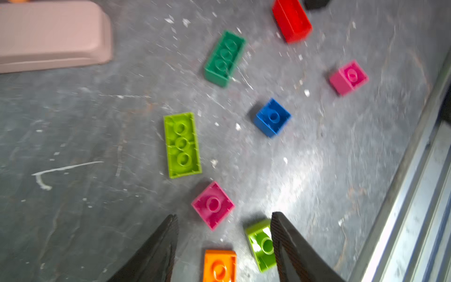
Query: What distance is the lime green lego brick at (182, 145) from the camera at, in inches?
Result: 6.8 in or so.
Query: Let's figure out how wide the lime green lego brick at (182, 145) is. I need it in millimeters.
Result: 33 mm, roughly.
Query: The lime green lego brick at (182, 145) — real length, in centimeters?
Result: around 6.3 cm
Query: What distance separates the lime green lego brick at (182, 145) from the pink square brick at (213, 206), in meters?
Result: I'd say 0.068 m.
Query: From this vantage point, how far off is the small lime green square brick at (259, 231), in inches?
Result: Depth: 6.1 in.
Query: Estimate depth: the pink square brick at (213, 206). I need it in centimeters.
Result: Maybe 15.9 cm.
